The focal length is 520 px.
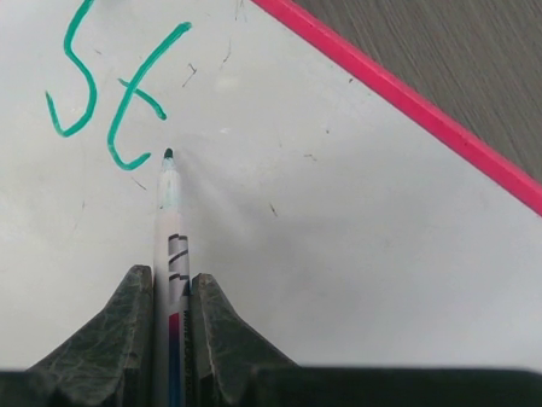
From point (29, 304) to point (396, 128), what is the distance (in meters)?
0.194

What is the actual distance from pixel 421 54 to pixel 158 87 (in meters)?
0.319

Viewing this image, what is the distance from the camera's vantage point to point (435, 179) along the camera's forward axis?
16.8 centimetres

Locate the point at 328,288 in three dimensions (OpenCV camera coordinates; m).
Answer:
(0.020, 0.031, 0.194)

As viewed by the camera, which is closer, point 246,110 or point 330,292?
point 246,110

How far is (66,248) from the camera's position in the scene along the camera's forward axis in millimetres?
222

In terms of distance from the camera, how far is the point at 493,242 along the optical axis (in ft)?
0.562

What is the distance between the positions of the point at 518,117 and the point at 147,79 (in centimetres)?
36.3

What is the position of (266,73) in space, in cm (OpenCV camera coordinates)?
(-0.2, -4.1, 16.6)

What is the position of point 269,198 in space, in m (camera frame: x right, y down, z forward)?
(-0.001, -0.002, 0.184)

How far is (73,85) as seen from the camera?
0.184 m

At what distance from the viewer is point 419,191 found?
0.558ft

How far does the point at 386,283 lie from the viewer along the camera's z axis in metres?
0.187

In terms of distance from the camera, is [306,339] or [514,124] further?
[514,124]

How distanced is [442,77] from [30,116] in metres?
0.343

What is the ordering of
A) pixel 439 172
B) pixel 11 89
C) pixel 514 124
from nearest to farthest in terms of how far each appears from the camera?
1. pixel 439 172
2. pixel 11 89
3. pixel 514 124

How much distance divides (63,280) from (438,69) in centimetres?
34.3

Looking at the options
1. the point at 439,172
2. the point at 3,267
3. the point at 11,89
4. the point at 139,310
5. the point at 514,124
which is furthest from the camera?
the point at 514,124

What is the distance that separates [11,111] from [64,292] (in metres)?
0.089

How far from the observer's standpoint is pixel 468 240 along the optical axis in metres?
0.173

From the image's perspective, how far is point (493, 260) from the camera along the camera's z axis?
0.569 feet

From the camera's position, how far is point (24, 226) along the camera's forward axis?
22.4 centimetres

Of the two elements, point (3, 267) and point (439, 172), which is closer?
point (439, 172)
